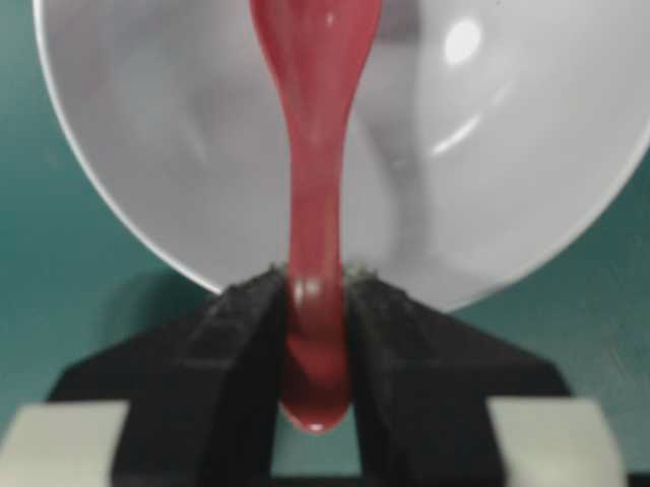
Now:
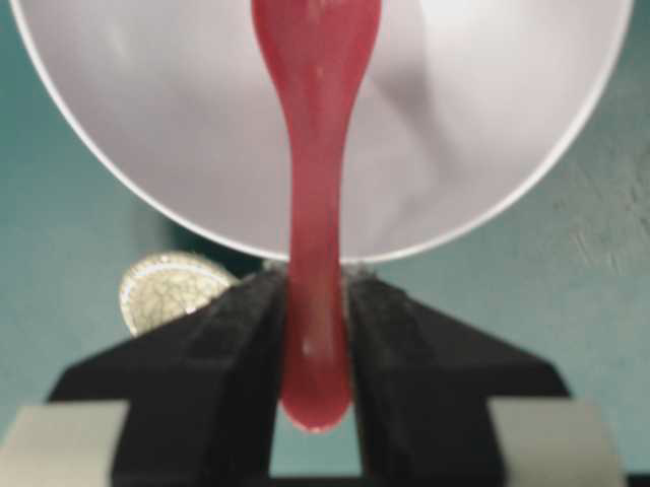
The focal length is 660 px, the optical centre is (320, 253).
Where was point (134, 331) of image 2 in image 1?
hidden
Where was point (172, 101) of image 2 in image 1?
[182, 153]
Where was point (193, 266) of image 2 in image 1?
hidden
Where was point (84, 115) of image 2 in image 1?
[88, 135]
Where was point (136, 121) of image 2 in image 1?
[142, 159]
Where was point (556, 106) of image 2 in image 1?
[607, 133]
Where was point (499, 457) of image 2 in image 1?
on the gripper
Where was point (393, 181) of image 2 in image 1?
[422, 243]
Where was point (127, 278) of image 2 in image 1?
hidden
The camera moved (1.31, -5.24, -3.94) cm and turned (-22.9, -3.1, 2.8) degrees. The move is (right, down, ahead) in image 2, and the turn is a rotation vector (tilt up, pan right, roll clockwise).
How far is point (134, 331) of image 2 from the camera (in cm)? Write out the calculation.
In image 1: hidden, so can't triangulate
Depth ≈ 28.2 cm
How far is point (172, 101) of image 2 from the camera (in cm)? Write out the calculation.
In image 1: (182, 153)
Lens distortion: small
Corrected for the turn = (182, 153) rotated by (22.9, 3.1, -2.8) degrees = (188, -141)
Disparity in y = -141 − 101 = -242 px
Pixels from centre = -141 − 253 = -394 px
Depth = (focal length × move down − pixels from centre × move ahead) / disparity = (660 × (-5.24) − (-394) × (-3.94)) / (-242) = (-3458.4 − 1552.36) / (-242) = -5010.76 / (-242) = 20.7 cm
